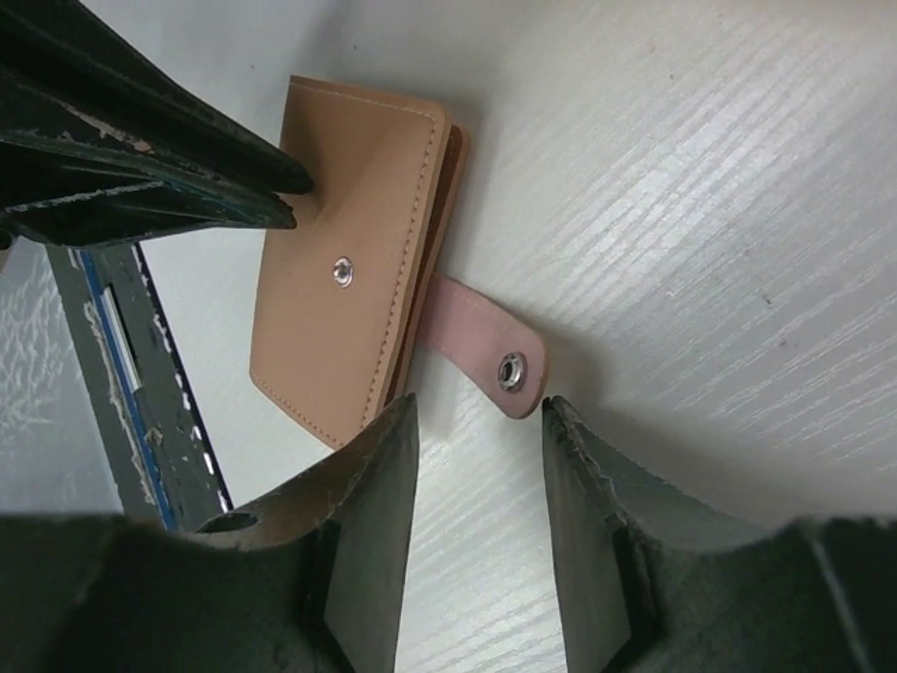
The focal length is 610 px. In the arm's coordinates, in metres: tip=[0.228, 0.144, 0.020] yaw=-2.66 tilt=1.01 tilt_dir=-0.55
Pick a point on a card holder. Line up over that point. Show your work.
Card holder: pixel (358, 300)
Spot straight below the gripper: (500, 401)
Error right in the image: about -0.048 m
Error up in the image: about 0.026 m
Image right, in the arm's axes = (cos(yaw), sin(yaw)) = (cos(-2.66), sin(-2.66)) = (-0.886, -0.463)
Image up, in the arm's axes = (-sin(yaw), cos(yaw)) = (0.463, -0.886)
Move = error right * image right + error up * image up = -0.048 * (-0.886, -0.463) + 0.026 * (0.463, -0.886) = (0.055, -0.001) m
New position = tip + move = (0.228, 0.144) + (0.055, -0.001) = (0.283, 0.143) m
Distance to move = sqrt(0.055^2 + (-0.001)^2) = 0.055 m
Lined up before the move (within 0.02 m)? 0.055 >= 0.02, so no
